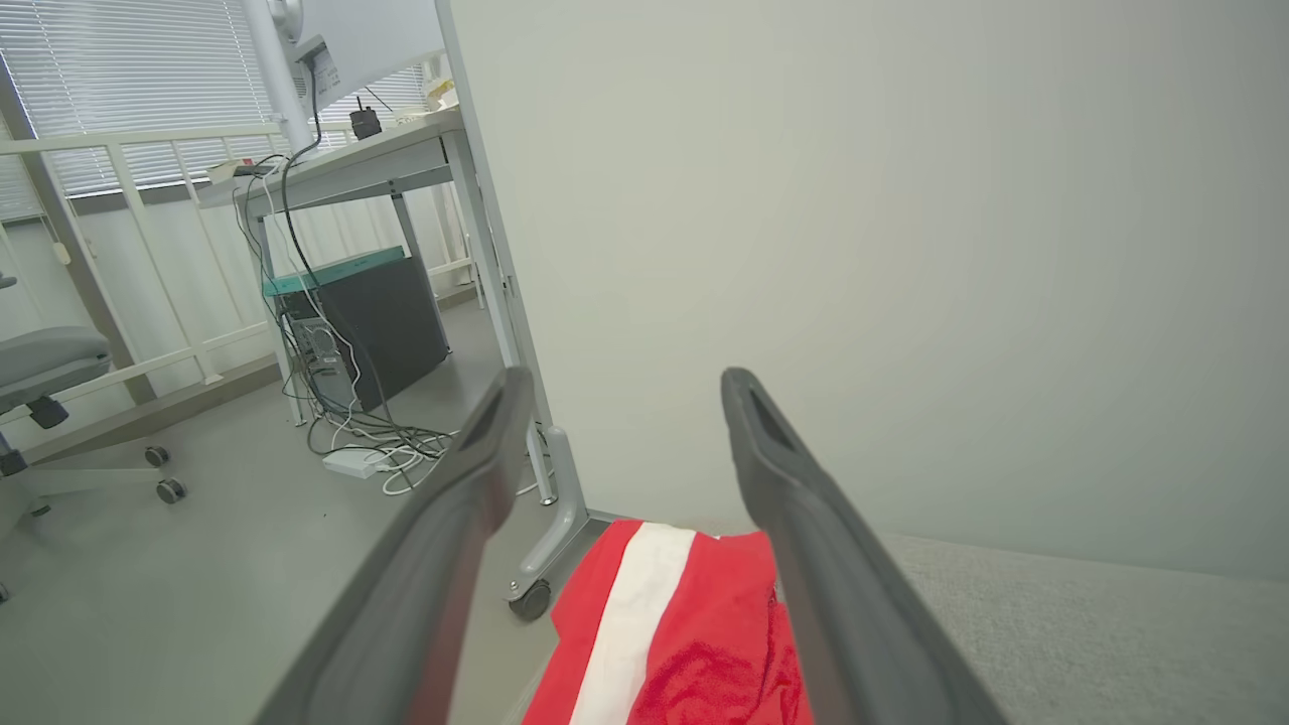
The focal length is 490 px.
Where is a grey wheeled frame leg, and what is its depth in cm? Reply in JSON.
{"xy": [570, 510], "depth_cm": 89.0}
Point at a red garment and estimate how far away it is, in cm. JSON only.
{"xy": [673, 656], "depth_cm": 24.0}
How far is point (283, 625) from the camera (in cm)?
86.3
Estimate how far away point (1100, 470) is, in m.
0.492
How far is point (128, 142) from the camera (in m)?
1.853
